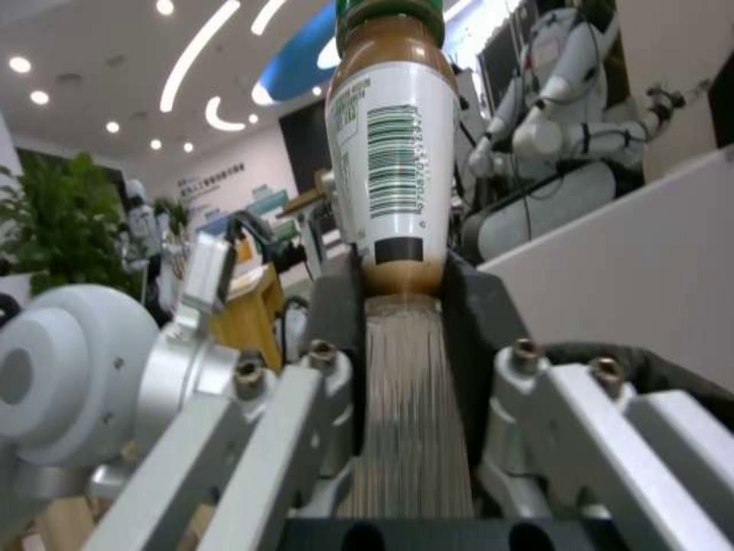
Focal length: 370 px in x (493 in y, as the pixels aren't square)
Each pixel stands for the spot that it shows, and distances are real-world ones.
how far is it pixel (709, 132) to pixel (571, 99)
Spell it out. Ninety-eight centimetres
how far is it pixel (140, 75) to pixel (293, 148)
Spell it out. Two hundred forty-three centimetres
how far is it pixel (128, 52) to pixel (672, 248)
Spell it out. Four hundred seventy-three centimetres
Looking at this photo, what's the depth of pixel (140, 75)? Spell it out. Four hundred twenty-one centimetres
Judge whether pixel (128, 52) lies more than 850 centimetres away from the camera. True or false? False
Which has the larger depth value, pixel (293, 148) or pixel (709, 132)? Pixel (293, 148)
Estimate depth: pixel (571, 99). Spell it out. One hundred seventeen centimetres
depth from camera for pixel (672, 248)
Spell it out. Seventy-eight centimetres
